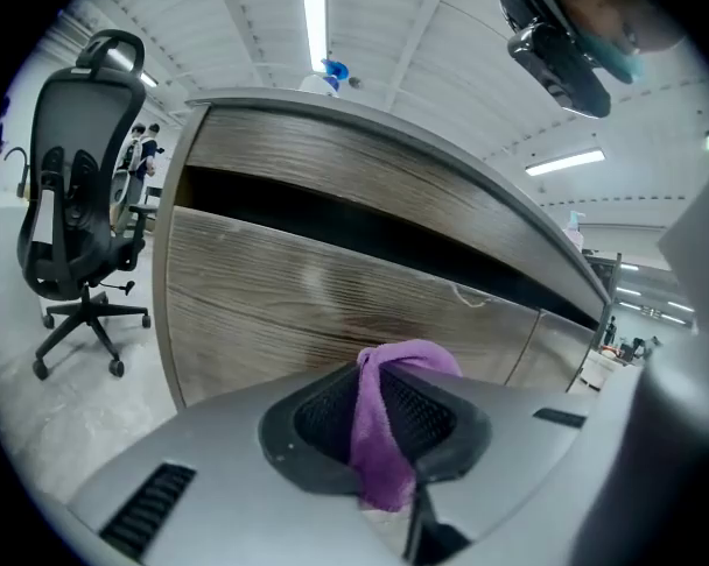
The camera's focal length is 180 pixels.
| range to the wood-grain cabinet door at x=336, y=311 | 118 mm. |
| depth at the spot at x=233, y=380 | 123 mm. |
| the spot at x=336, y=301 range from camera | 117 mm. |
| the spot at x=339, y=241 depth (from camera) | 110 mm. |
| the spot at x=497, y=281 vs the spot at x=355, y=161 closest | The spot at x=355, y=161. |
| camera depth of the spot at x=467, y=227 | 112 mm. |
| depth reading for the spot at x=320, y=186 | 98 mm. |
